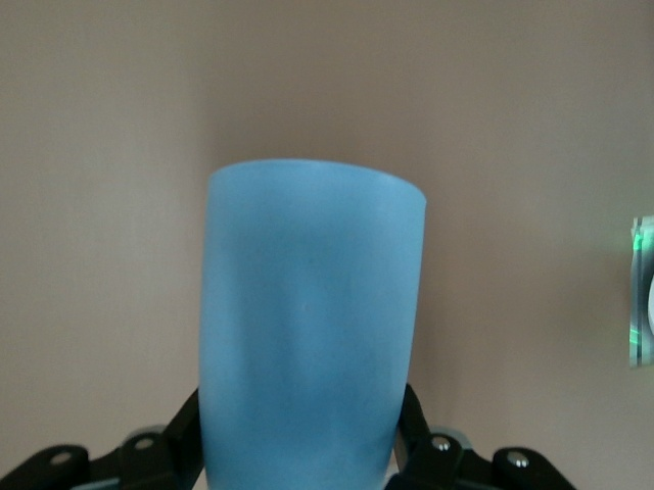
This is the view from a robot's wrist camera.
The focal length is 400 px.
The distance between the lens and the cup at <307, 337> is 13.2 cm.
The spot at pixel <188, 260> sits 35.9 cm from the camera.
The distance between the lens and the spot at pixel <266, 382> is 13.3 cm.
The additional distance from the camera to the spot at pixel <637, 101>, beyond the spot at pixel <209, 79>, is 14.4 cm.
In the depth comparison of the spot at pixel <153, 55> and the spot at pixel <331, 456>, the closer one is the spot at pixel <331, 456>.
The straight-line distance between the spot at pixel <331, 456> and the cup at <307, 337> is 4.1 cm.
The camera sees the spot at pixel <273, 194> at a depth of 12.9 cm.
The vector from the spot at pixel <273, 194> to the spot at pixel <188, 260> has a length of 25.6 cm.
